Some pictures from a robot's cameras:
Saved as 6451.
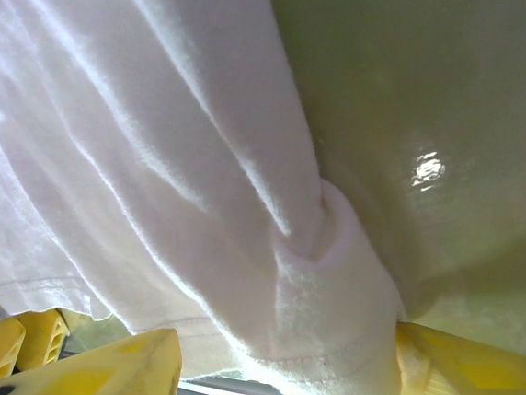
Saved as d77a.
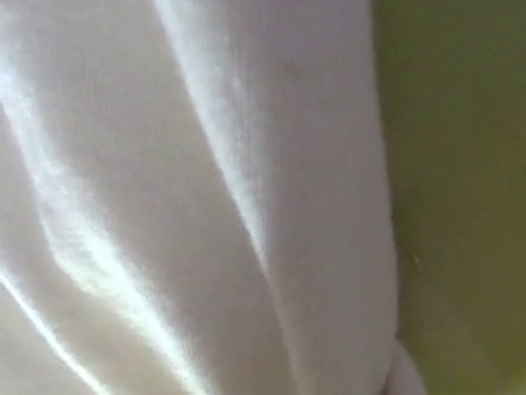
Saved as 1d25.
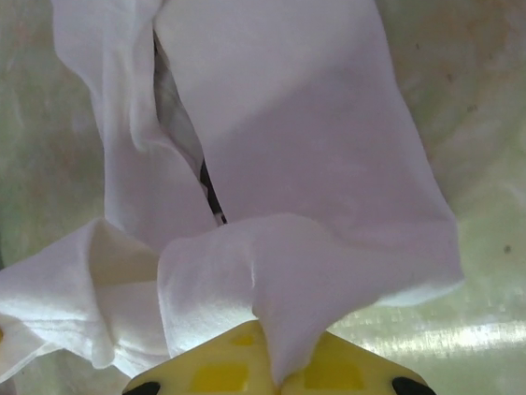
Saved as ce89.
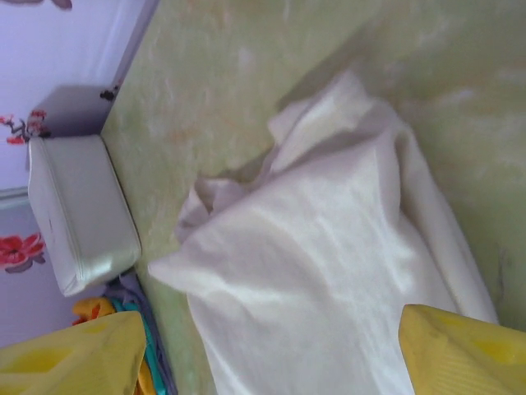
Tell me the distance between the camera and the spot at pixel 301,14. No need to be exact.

approximately 0.19 metres

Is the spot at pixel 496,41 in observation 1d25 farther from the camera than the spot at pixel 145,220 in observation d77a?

yes

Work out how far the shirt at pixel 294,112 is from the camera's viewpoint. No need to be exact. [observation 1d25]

approximately 0.22 metres

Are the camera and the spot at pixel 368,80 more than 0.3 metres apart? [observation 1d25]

no

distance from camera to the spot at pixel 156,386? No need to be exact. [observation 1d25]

approximately 0.06 metres

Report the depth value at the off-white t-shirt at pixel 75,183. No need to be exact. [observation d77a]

approximately 0.09 metres

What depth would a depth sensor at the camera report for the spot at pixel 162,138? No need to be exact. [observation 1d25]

approximately 0.27 metres

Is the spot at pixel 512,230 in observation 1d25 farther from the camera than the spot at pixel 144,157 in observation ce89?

no

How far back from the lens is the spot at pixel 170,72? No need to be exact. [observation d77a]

approximately 0.08 metres

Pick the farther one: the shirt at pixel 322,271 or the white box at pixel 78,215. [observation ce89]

the white box

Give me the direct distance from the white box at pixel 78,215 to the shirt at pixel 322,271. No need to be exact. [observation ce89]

approximately 0.40 metres

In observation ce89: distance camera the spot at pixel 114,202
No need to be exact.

approximately 0.49 metres

